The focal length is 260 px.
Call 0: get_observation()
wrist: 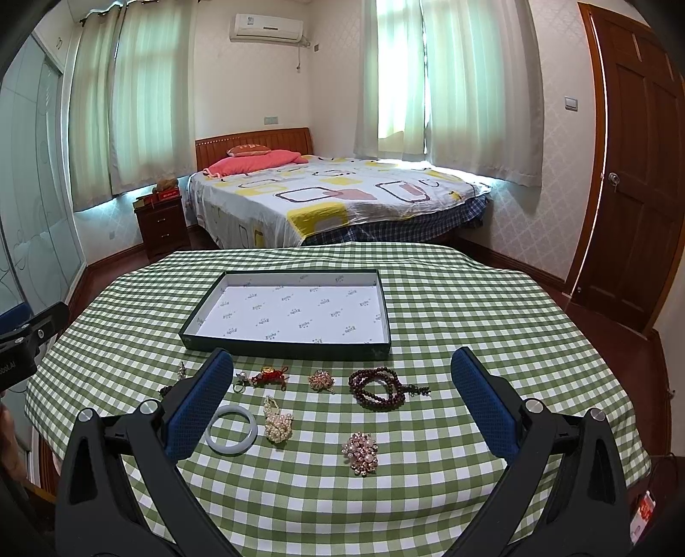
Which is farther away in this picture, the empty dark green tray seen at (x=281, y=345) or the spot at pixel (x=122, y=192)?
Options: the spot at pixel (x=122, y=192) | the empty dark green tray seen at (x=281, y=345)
the spot at pixel (x=122, y=192)
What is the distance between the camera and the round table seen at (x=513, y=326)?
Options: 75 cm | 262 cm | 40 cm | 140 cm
40 cm
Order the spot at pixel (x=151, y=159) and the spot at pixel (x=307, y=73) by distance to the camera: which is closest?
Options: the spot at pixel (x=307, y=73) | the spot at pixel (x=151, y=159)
the spot at pixel (x=151, y=159)
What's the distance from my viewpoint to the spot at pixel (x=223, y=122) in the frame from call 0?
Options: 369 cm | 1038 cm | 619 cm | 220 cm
220 cm
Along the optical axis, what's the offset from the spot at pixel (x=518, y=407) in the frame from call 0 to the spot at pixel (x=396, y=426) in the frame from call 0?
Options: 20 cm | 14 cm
20 cm
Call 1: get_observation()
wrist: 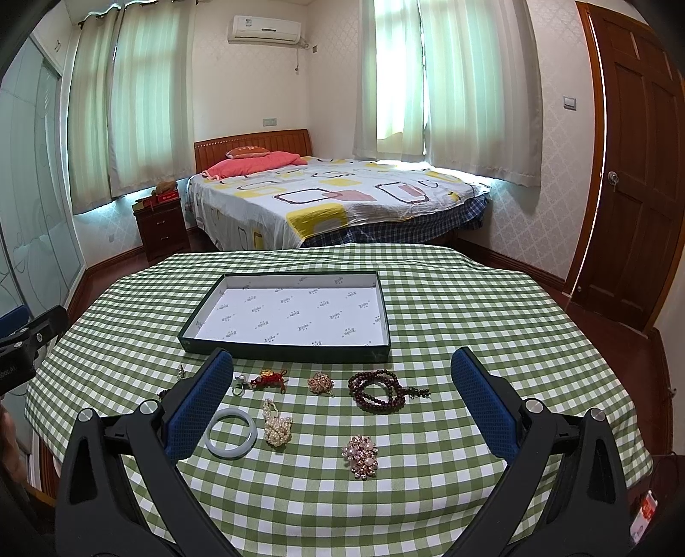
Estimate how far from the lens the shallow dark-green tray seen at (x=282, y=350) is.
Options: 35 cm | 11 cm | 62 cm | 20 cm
35 cm
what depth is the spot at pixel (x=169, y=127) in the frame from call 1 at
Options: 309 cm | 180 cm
180 cm
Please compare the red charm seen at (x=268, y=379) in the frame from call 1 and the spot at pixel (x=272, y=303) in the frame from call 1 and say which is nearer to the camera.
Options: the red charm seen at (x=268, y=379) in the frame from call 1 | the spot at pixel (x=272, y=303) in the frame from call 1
the red charm seen at (x=268, y=379) in the frame from call 1
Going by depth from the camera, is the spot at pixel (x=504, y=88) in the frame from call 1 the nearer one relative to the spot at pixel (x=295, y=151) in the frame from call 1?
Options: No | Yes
Yes
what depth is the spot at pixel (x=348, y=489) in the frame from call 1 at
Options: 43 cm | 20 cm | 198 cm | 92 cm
20 cm
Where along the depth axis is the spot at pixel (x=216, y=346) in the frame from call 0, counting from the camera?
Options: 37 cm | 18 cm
37 cm
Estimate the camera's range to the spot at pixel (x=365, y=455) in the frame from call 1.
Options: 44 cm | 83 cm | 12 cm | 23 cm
23 cm
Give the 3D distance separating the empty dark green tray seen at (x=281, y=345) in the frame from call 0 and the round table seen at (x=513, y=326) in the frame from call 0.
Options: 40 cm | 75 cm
40 cm
